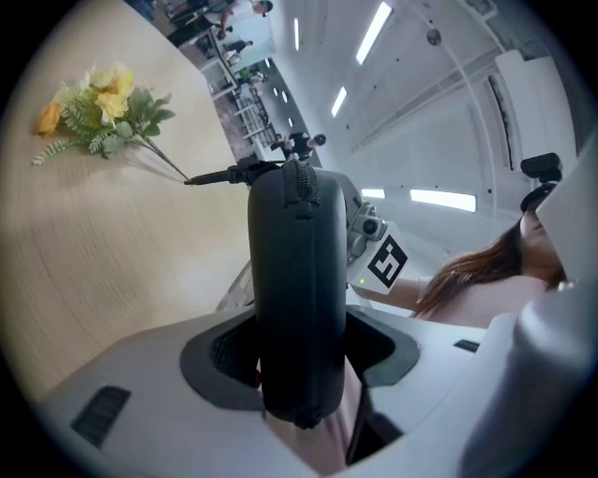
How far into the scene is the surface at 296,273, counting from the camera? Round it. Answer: 7 centimetres.
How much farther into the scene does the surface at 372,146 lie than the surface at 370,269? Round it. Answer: 306 centimetres.
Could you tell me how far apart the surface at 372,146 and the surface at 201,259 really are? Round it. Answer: 445 centimetres.
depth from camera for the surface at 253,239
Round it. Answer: 8 centimetres.
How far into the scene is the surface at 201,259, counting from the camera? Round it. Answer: 26 centimetres.
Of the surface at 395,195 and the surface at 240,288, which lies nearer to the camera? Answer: The surface at 240,288.
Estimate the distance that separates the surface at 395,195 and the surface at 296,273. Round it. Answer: 423 centimetres.
